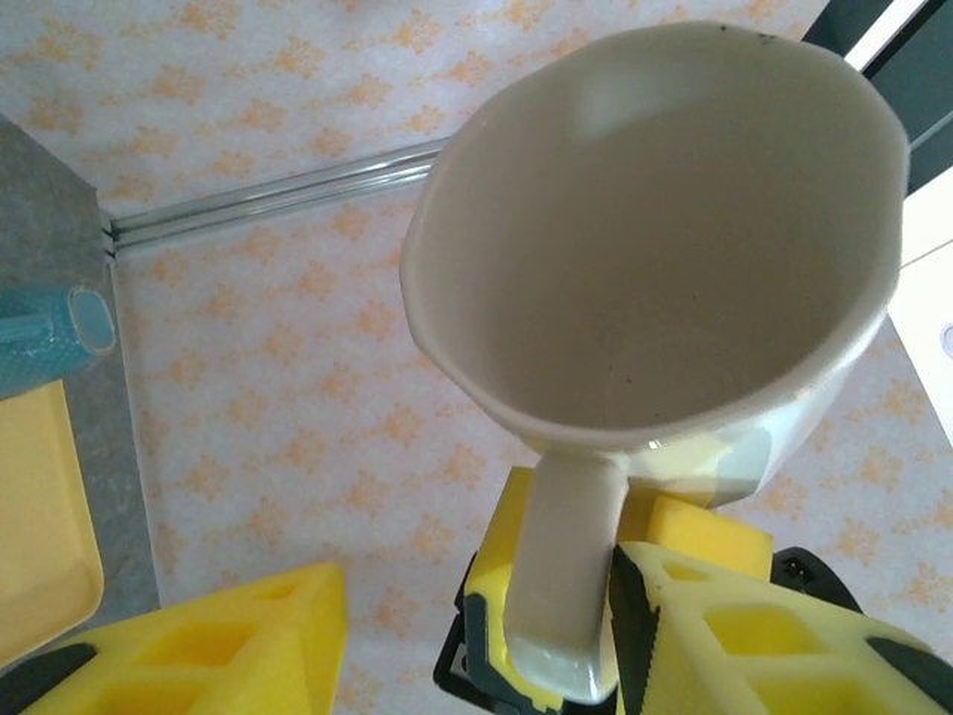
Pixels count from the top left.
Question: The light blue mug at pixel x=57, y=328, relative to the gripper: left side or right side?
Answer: left

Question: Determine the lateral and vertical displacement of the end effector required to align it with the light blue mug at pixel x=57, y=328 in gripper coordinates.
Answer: left: 27.9 cm, then down: 7.8 cm

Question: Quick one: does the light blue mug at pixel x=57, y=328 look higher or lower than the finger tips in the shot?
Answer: higher

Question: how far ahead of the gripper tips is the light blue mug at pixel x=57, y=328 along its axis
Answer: 28.3 cm

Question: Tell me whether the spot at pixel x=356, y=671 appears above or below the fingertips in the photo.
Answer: below

